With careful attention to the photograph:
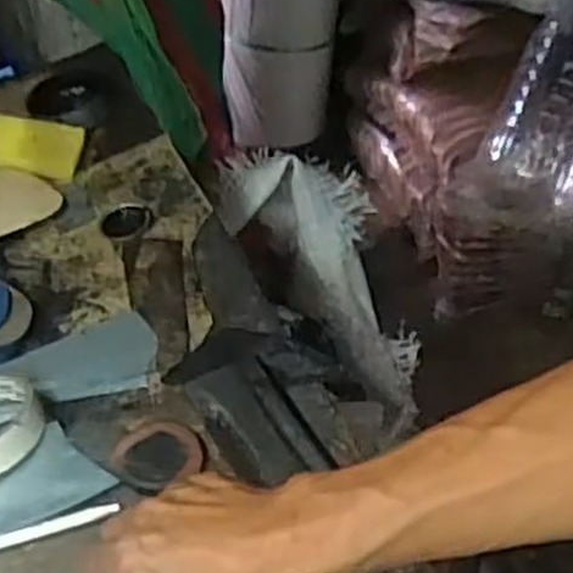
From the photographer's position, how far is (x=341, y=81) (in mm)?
2083

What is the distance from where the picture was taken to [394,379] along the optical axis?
3.133 ft

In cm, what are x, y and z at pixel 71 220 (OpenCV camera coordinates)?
(-18.2, -5.6, 78.8)

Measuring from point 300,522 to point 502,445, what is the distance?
0.10 meters

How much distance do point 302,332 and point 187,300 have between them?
12.84 inches

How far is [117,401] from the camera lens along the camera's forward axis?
0.65m

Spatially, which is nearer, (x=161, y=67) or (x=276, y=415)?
(x=276, y=415)

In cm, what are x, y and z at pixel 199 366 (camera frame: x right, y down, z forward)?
(-6.1, 5.6, 65.6)

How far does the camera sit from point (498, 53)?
173.0cm

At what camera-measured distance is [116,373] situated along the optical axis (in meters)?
0.67

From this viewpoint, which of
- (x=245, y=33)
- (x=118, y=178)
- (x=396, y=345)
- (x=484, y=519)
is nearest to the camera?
(x=484, y=519)

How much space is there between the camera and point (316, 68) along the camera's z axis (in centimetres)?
206.0

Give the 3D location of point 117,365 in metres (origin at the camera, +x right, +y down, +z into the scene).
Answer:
(-0.122, 0.057, 0.673)

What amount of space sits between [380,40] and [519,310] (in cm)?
70.5

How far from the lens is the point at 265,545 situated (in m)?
0.44

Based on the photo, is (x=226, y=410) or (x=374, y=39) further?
(x=374, y=39)

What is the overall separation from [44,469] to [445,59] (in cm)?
141.6

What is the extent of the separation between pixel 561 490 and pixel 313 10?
1.73 metres

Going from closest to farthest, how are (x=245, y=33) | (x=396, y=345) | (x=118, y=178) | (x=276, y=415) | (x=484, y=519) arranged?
1. (x=484, y=519)
2. (x=276, y=415)
3. (x=118, y=178)
4. (x=396, y=345)
5. (x=245, y=33)

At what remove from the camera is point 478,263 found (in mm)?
1660

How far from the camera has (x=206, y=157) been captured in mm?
963

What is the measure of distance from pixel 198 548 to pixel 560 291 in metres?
1.36

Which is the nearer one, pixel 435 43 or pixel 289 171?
pixel 289 171
